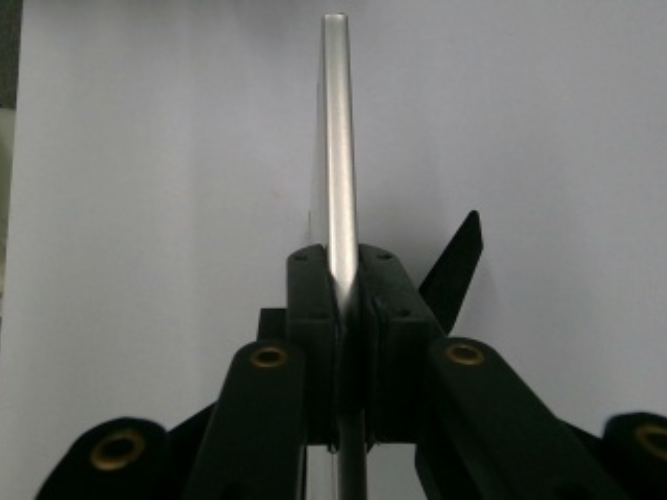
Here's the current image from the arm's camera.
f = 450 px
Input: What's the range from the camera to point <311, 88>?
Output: Estimated at 0.282 m.
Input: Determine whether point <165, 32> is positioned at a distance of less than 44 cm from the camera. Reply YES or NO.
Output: YES
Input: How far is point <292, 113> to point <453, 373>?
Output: Somewhere around 0.236 m.
